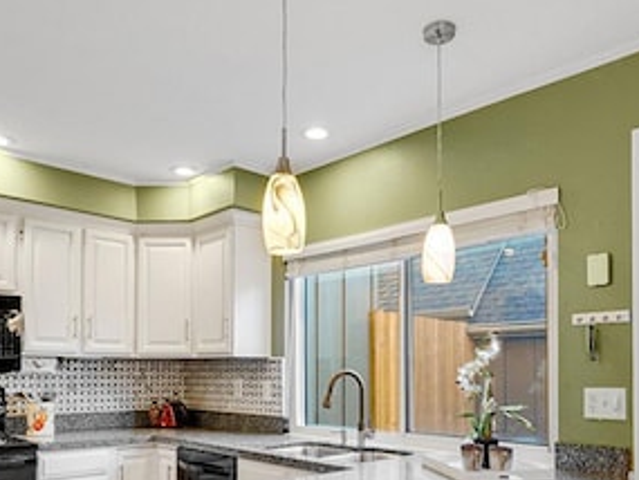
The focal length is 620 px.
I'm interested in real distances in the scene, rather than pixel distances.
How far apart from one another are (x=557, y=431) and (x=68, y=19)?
2.45 metres

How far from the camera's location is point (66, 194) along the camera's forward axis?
154 inches

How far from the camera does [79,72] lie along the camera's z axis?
2802 millimetres

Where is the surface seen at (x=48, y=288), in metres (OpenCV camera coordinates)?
(-1.64, 0.31, 3.74)

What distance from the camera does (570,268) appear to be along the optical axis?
2.57m

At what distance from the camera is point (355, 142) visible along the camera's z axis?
11.7ft

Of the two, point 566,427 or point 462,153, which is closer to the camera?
point 566,427

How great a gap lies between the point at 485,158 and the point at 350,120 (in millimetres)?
704

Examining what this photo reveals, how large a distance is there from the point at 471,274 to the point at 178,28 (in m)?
1.75

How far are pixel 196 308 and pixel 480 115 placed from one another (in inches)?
83.2

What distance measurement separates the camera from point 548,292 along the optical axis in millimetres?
2644

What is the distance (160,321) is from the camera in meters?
4.07

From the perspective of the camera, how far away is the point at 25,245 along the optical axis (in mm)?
3701

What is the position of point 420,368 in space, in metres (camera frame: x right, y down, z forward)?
(0.55, 0.72, 3.32)

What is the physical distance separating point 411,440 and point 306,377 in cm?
96

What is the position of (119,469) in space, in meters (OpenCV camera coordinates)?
(-1.20, 1.38, 3.51)

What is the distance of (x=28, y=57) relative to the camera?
105 inches

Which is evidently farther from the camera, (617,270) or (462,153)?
(462,153)

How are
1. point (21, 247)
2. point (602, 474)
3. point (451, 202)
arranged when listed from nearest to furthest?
point (602, 474)
point (451, 202)
point (21, 247)

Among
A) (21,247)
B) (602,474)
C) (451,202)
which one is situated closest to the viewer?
(602,474)

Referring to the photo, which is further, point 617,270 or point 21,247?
point 21,247

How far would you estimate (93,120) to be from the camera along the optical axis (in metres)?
3.28

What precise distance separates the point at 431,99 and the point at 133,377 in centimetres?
281
